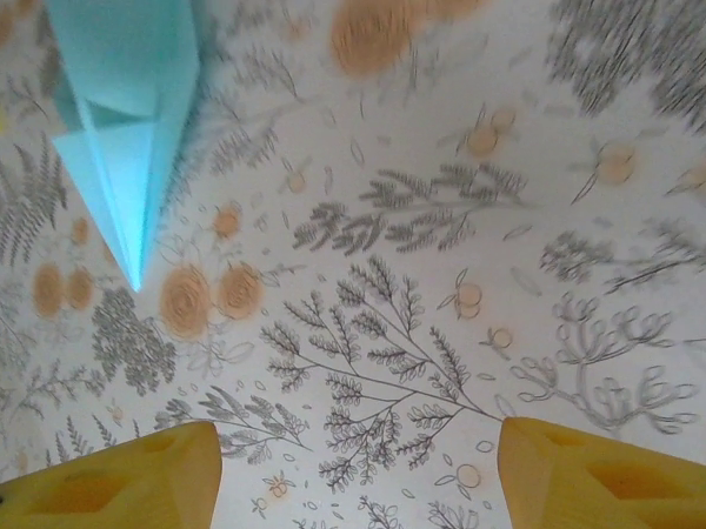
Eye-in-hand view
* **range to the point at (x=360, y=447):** 199 mm
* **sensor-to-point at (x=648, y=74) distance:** 152 mm
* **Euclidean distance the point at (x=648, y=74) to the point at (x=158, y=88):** 241 mm
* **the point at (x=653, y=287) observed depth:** 148 mm
